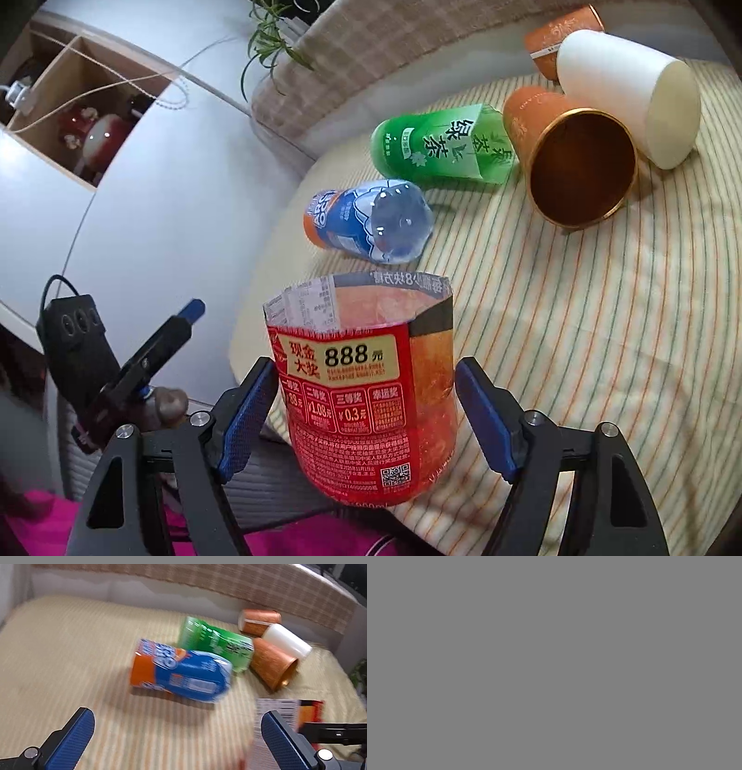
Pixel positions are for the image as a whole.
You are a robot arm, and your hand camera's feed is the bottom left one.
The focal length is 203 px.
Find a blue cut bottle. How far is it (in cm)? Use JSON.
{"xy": [178, 673], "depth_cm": 24.0}
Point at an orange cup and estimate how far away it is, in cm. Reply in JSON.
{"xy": [260, 617], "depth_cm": 41.6}
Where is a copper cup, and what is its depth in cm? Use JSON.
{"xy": [273, 663], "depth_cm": 30.0}
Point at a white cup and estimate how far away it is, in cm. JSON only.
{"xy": [286, 640], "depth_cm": 35.0}
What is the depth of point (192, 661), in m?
0.24
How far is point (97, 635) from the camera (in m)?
0.34
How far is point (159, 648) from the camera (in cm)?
25.1
